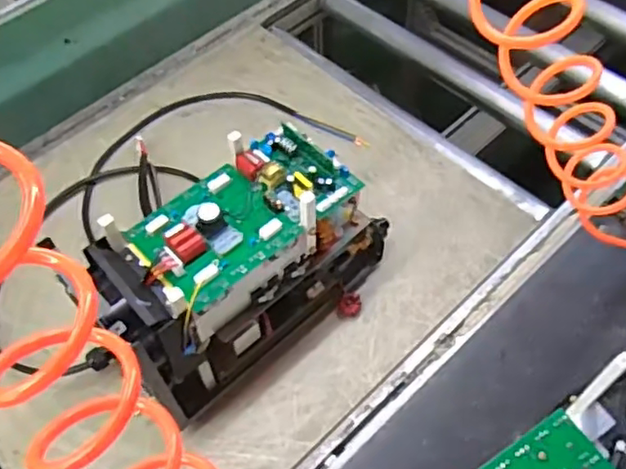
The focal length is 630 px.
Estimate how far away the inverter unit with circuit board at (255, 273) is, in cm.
70.8
